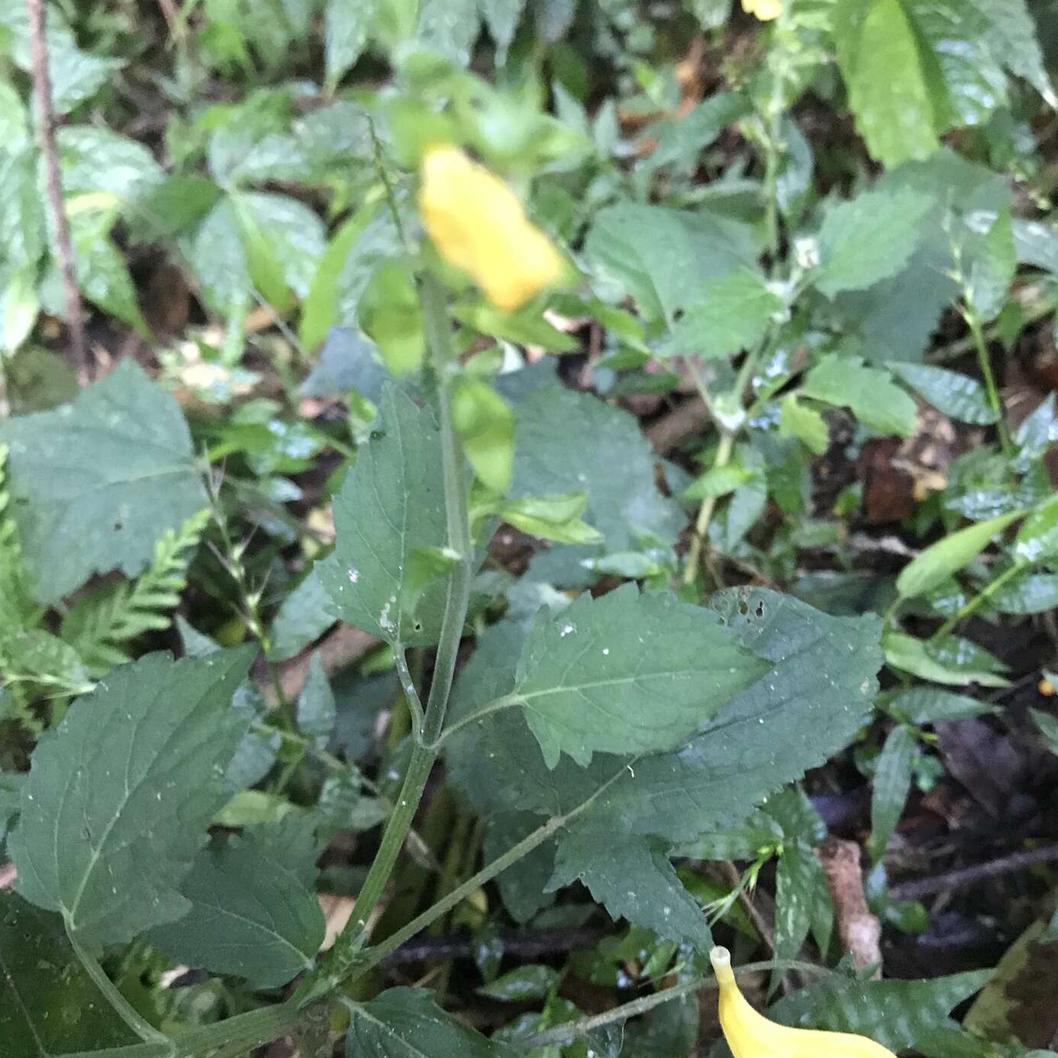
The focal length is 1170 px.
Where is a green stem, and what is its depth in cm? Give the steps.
Position in the image: (443, 650)
Opposite edges: (332, 986), (437, 283)
Size in pixels = √((437 - 332)² + (986 - 283)²) = 711 px
Real size ≈ 12.5 cm
Depth = focal length · real size / size in pixels = 1170 · 12.5 / 711 = 20.6 cm
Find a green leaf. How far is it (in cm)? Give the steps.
Position in the image: (712, 758)
Opposite edges: (459, 785), (873, 683)
Size in pixels = √((873 - 459)² + (785 - 683)²) = 426 px
Real size ≈ 8.8 cm
Depth = focal length · real size / size in pixels = 1170 · 8.8 / 426 = 24.2 cm
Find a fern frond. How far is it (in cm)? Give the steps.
Position in the image: (134, 601)
Opposite edges: (80, 656), (209, 510)
Size in pixels = √((209 - 80)² + (656 - 510)²) = 195 px
Real size ≈ 6.1 cm
Depth = focal length · real size / size in pixels = 1170 · 6.1 / 195 = 36.6 cm
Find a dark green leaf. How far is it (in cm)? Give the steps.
Position in the image: (130, 792)
Opposite edges: (64, 916), (210, 655)
Size in pixels = √((210 - 64)² + (916 - 655)²) = 299 px
Real size ≈ 5.7 cm
Depth = focal length · real size / size in pixels = 1170 · 5.7 / 299 = 22.3 cm
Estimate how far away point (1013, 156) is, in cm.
40.6
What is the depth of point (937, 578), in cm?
32.2
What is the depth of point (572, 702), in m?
0.208
